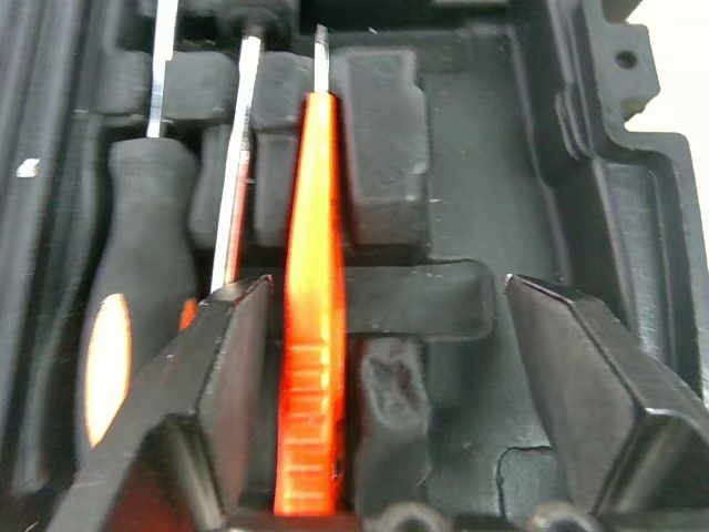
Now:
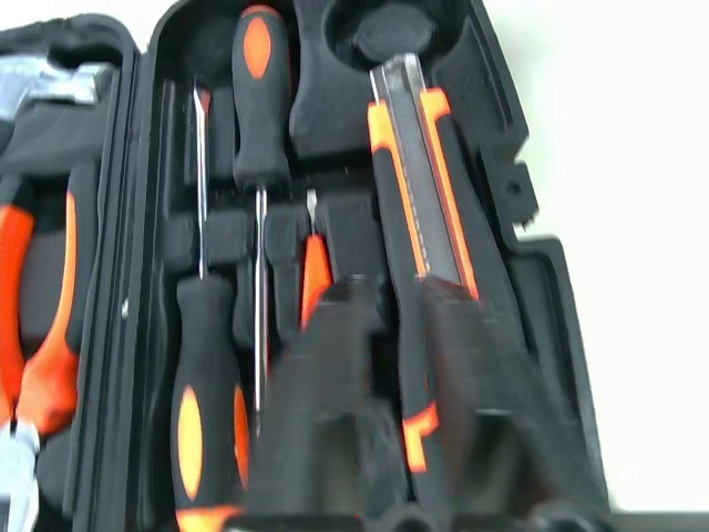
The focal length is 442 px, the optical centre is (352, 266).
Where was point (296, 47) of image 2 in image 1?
out of view
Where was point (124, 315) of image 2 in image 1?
[27, 175]
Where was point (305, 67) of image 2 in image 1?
out of view
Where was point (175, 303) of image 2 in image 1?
[106, 171]
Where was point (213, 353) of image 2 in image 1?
[156, 247]
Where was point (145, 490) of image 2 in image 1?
[33, 437]
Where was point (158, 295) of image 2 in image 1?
[84, 157]
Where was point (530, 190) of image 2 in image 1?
[650, 63]
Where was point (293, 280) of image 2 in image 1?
[286, 157]
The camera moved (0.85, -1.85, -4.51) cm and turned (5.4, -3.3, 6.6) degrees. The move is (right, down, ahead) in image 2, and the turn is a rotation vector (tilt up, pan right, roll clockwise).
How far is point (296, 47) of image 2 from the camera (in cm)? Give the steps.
Same point in image 1: out of view, so can't triangulate
Depth by eye ≈ 18.5 cm
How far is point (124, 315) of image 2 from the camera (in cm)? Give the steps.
Same point in image 1: (27, 175)
Lens distortion: small
Corrected for the turn = (27, 175) rotated by (-5.4, 3.3, -6.6) degrees = (62, 255)
Parallax in x = 62 − 124 = -62 px
Pixels from centre = 62 − 352 = -290 px
Depth = (focal length × move right − pixels from centre × move ahead) ÷ parallax = (442 × 0.85 − (-290) × (-4.51)) ÷ (-62) = (375.7 − 1307.9) ÷ (-62) = -932.2 ÷ (-62) = 15.0 cm
